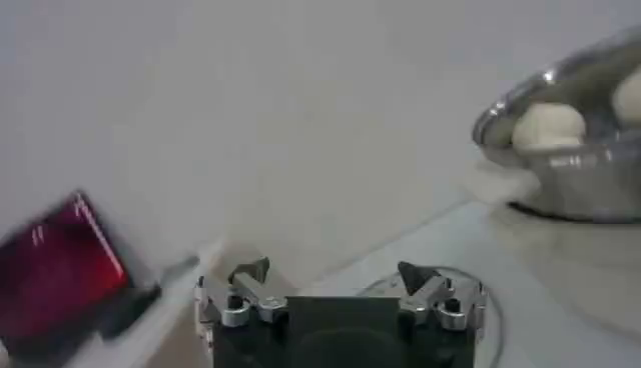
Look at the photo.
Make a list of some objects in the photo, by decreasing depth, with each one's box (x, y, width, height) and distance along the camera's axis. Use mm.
1. white round bun: [512, 103, 74, 47]; 390 mm
2. silver metal bowl: [473, 26, 168, 196]; 247 mm

